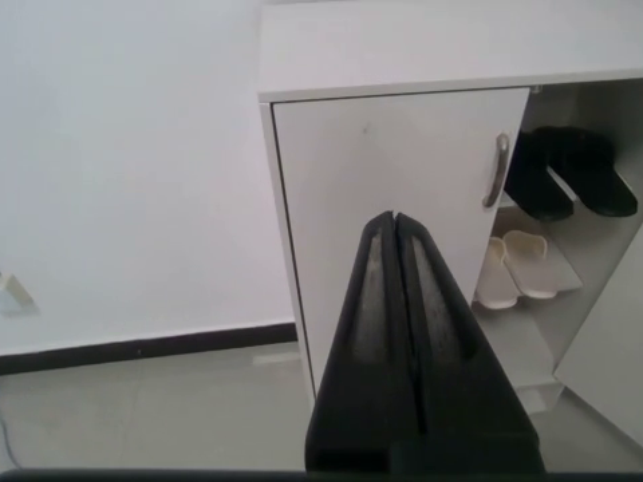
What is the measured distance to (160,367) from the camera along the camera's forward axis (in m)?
1.15

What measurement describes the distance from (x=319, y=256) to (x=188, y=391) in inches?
29.12

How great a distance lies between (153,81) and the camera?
700mm

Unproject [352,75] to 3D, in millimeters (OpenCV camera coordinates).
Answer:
(30, -154, 409)

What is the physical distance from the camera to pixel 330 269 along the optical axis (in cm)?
55.8

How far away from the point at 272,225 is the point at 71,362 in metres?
0.67

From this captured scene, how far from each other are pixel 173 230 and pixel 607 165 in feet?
2.60

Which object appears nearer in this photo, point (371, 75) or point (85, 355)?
point (371, 75)

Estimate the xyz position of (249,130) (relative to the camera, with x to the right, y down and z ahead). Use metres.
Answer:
(-0.120, -0.188, 0.762)

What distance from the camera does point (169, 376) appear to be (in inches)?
44.61

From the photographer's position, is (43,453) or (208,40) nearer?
(208,40)

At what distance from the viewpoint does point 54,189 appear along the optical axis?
0.82 m

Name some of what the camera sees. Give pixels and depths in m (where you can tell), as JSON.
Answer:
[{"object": "black slippers", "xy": [575, 170], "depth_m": 0.659}, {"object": "closed door", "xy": [387, 201]}]

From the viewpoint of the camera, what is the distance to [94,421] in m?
1.07

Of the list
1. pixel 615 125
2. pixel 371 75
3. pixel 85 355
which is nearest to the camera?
pixel 371 75

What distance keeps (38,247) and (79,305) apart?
0.603 feet

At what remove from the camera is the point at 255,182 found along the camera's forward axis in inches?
33.01

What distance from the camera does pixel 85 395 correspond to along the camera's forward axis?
43.95 inches
